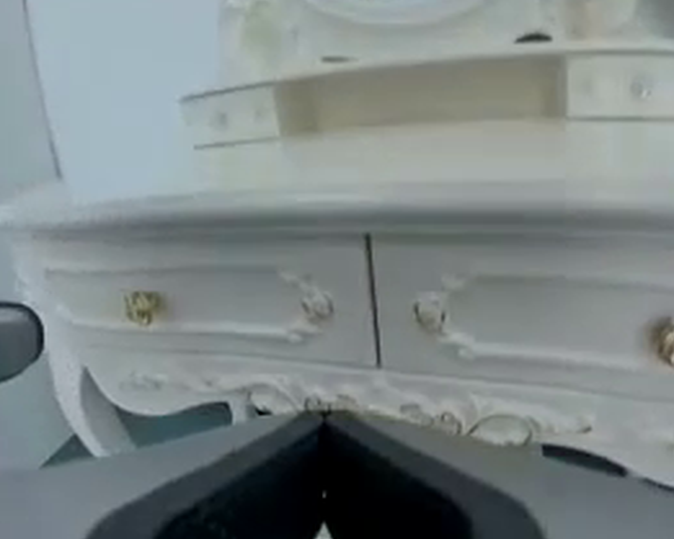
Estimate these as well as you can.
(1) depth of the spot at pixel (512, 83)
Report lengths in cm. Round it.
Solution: About 42 cm
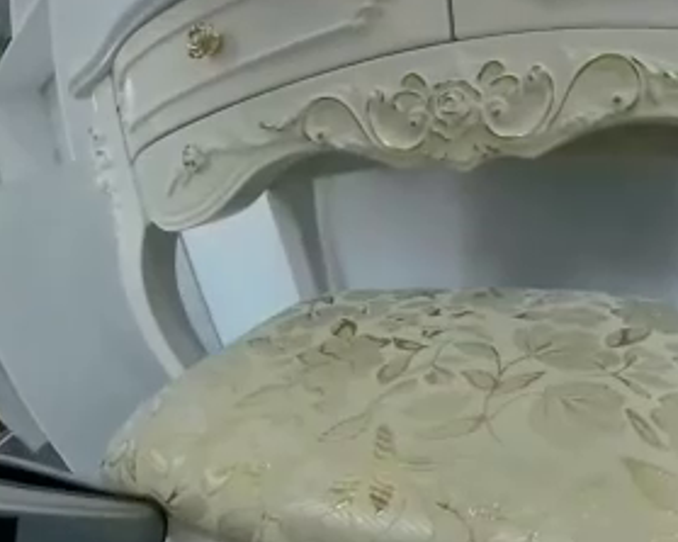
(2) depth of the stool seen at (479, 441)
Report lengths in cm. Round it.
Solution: About 11 cm
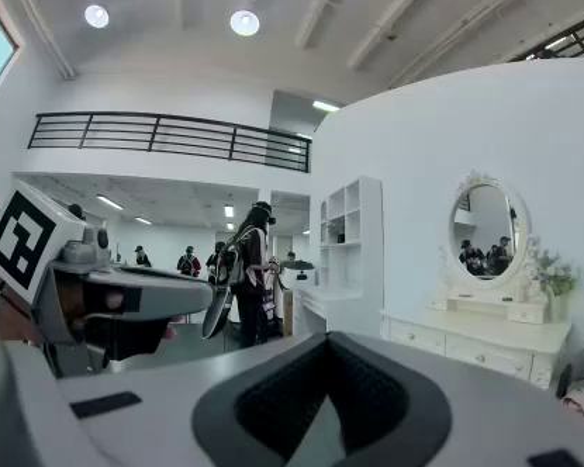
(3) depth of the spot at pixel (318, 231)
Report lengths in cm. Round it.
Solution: About 311 cm
